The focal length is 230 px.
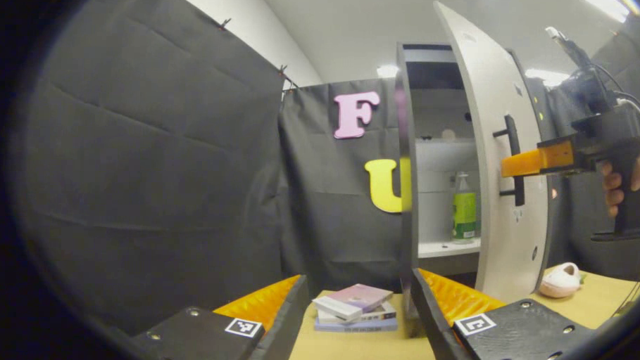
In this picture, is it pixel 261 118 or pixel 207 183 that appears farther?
pixel 261 118

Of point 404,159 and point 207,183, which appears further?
point 207,183

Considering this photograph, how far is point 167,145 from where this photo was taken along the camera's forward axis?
695 mm

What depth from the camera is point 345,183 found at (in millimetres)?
1223

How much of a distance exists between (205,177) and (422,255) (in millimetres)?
855

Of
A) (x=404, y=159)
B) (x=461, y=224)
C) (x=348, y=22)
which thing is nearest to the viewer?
(x=461, y=224)

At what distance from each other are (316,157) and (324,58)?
237.8 cm

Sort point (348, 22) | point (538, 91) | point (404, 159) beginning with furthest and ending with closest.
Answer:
1. point (348, 22)
2. point (538, 91)
3. point (404, 159)

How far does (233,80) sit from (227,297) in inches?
47.39

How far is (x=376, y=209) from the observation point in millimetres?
1118

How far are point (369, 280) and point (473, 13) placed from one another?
9.373 feet

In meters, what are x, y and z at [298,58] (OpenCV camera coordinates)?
(-0.331, -1.759, 2.516)

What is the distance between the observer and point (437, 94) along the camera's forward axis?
0.787m

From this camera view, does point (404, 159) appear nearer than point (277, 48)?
Yes

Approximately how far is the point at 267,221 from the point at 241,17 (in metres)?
1.821

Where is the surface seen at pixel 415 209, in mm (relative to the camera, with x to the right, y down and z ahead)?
(221, 85, 495)

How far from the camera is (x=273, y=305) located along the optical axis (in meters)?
0.111

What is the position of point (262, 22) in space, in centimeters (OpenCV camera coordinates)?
(-65.3, -171.1, 164.3)

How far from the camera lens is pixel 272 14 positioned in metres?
1.778

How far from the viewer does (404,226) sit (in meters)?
0.660

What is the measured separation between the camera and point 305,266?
1.153 metres

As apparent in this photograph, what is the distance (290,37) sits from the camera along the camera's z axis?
2246mm

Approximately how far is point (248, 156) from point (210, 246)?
0.557m
